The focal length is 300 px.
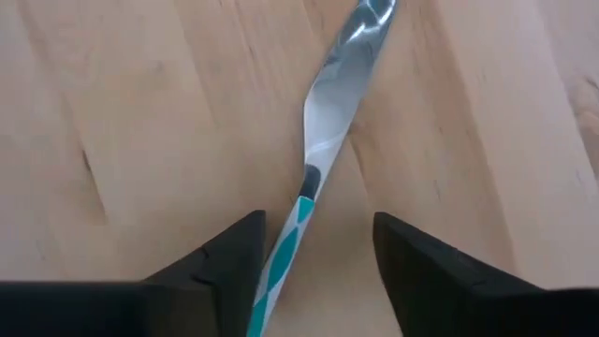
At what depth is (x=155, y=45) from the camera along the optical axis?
0.109m

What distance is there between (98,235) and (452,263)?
0.363 feet

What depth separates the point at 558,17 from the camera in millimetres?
122

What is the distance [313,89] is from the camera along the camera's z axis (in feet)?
0.369

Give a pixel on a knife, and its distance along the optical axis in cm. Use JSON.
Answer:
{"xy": [314, 178], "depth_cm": 10.9}

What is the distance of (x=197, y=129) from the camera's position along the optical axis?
109 mm

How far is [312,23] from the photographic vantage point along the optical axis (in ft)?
0.373

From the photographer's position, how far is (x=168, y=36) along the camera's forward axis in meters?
0.109

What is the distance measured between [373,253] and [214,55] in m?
0.093

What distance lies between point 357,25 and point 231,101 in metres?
0.056

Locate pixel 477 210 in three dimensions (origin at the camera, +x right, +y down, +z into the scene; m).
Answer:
(0.070, 0.016, 0.117)

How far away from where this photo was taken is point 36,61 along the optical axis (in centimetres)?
10.5

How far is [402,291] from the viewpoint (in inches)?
3.24

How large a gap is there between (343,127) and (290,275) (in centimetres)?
5.8

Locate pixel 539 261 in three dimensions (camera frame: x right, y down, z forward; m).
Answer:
(0.096, 0.036, 0.119)
